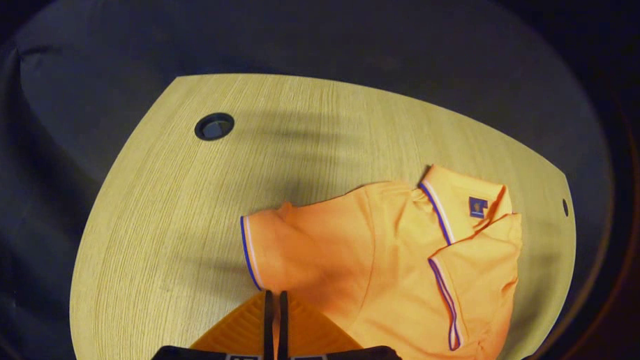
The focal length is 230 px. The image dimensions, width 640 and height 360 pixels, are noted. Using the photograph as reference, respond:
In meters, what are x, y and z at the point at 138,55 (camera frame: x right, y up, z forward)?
(-0.301, 0.277, 0.240)

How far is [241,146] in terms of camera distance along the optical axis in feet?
0.89

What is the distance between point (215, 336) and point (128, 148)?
340 mm

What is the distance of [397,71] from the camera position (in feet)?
1.00

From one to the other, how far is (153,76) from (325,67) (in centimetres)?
32.2

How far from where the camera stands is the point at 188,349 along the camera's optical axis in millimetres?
51

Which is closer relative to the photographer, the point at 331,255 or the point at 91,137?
the point at 331,255

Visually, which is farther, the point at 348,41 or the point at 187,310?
the point at 348,41

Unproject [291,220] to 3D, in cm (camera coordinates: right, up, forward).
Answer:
(-2.8, -4.5, 21.8)

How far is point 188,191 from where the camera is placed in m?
0.23

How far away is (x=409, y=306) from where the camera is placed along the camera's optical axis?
184 millimetres

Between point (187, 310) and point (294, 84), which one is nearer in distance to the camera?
point (187, 310)

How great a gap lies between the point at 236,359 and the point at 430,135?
374mm

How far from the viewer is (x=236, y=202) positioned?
0.23m

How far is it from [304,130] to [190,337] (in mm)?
314

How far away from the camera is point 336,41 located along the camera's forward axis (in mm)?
267

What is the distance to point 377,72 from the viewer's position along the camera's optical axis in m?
0.32
